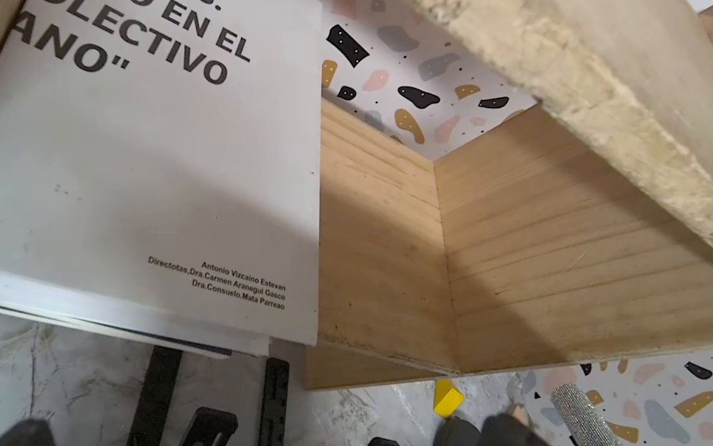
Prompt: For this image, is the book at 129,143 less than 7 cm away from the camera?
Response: No.

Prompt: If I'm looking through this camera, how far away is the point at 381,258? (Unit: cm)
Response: 36.6 cm.

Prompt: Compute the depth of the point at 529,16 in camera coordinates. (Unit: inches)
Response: Maybe 3.3 in.

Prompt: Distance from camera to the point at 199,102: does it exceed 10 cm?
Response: Yes.

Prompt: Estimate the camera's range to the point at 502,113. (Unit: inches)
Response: 21.3 in from the camera.

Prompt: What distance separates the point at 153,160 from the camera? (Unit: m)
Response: It's about 0.167 m away.

